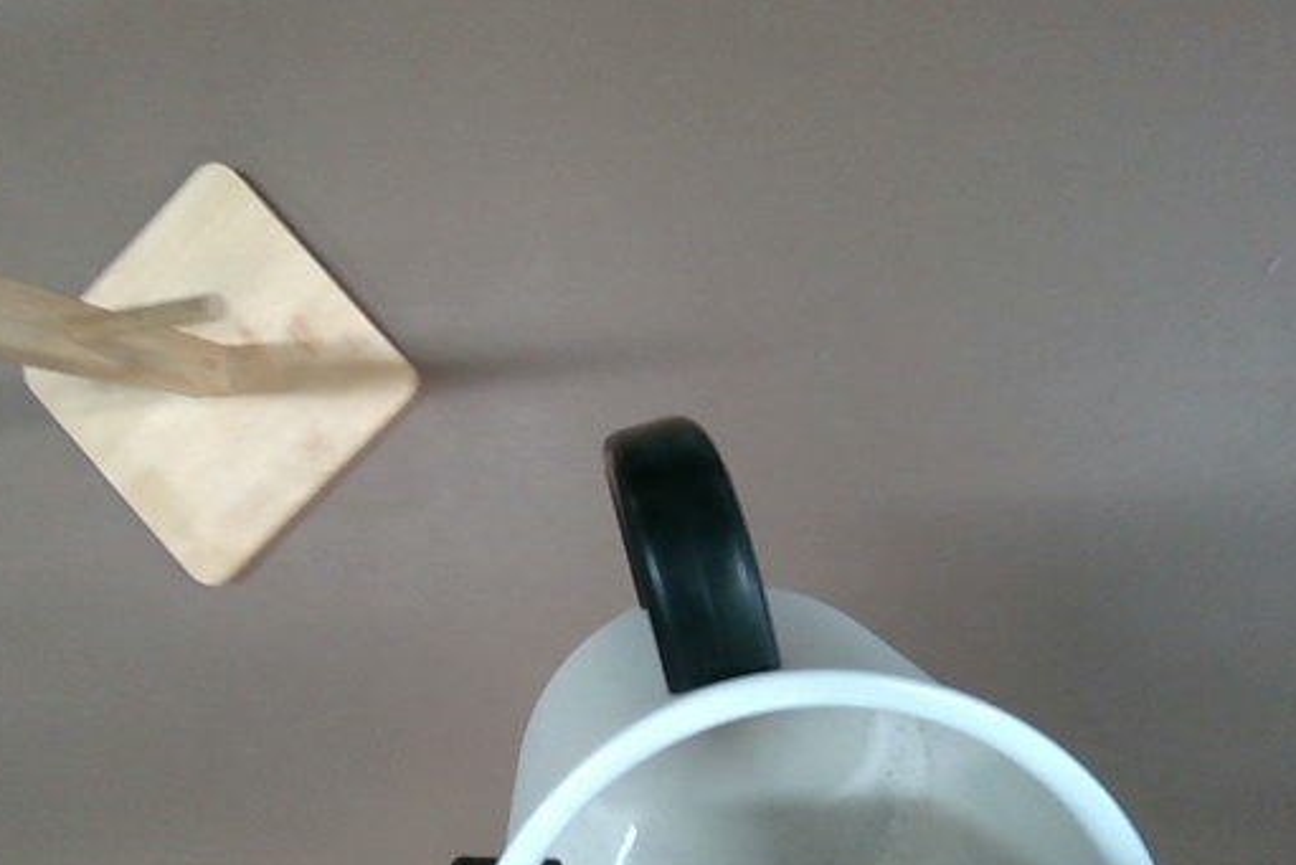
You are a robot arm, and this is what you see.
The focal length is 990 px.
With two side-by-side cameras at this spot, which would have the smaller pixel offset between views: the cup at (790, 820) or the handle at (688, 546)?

the cup

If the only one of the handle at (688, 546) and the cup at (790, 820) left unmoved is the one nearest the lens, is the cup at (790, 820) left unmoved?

no

